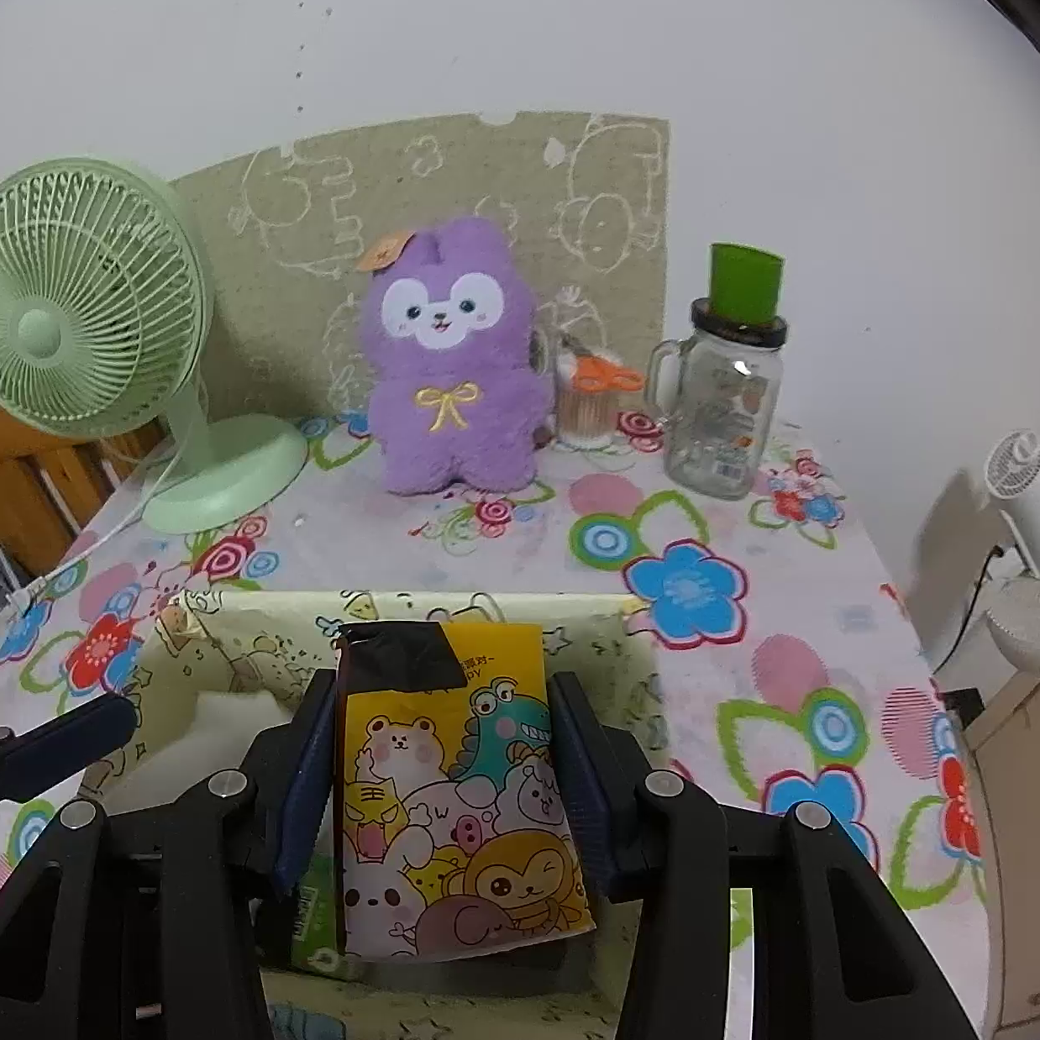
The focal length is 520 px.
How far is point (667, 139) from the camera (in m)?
0.289
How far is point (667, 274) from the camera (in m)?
0.373
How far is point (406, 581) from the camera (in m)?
0.336
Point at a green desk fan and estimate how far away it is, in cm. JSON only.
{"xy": [88, 315], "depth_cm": 23.3}
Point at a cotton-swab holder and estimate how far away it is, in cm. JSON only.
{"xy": [588, 403], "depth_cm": 39.3}
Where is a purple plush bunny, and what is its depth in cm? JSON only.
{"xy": [454, 382], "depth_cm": 35.0}
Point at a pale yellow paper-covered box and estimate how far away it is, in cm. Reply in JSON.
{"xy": [248, 651], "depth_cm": 21.8}
